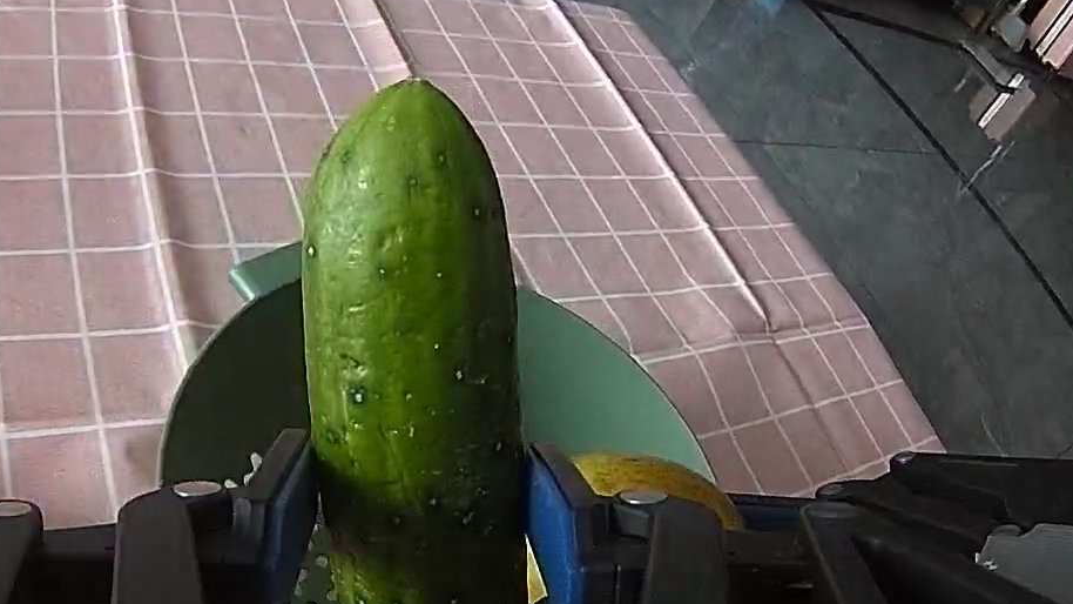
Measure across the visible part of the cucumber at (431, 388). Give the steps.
Physical size ~ 3.2 cm
Edges: (308, 394), (517, 385)
Size in pixels = sqrt((517 - 308)**2 + (394 - 385)**2) = 209 px
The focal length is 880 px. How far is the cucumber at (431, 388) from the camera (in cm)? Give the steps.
Distance = focal length * physical size / size in pixels = 880 * 3.2 / 209 = 13.5 cm
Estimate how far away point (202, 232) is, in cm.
40.2
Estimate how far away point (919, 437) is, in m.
0.49
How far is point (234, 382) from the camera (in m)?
0.27
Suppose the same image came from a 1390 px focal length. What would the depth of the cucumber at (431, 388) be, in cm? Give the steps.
Distance = focal length * physical size / size in pixels = 1390 * 3.2 / 209 = 21.3 cm
